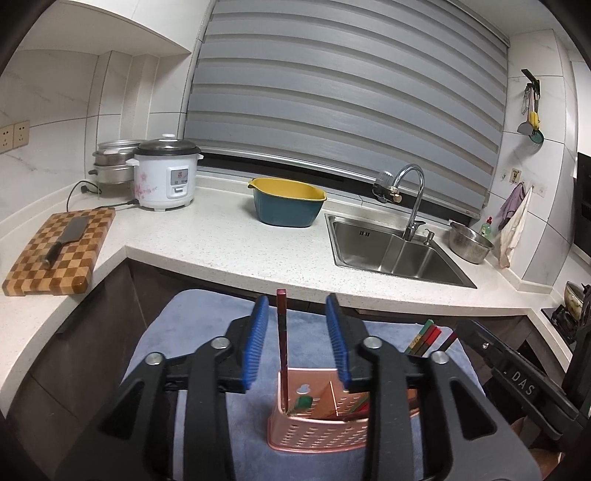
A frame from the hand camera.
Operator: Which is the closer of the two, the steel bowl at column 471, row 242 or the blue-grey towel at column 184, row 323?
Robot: It's the blue-grey towel.
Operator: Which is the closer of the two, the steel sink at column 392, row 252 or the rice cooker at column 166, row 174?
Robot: It's the rice cooker.
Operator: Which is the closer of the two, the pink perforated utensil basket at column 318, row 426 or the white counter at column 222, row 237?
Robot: It's the pink perforated utensil basket.
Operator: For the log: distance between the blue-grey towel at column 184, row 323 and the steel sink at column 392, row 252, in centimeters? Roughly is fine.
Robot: Straight line: 90 cm.
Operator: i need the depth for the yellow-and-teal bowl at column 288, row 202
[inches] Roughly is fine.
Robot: Around 28 in.
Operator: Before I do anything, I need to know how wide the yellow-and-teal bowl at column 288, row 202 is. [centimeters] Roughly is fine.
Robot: It's about 23 cm across.
